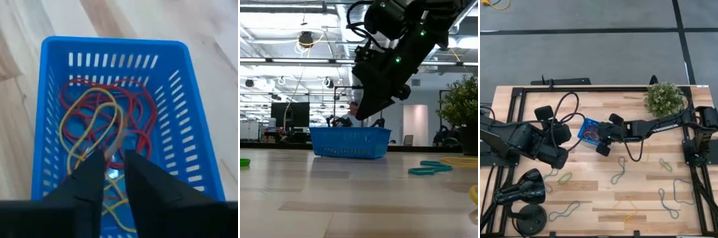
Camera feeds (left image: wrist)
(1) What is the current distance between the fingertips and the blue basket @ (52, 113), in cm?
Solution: 7.0 centimeters
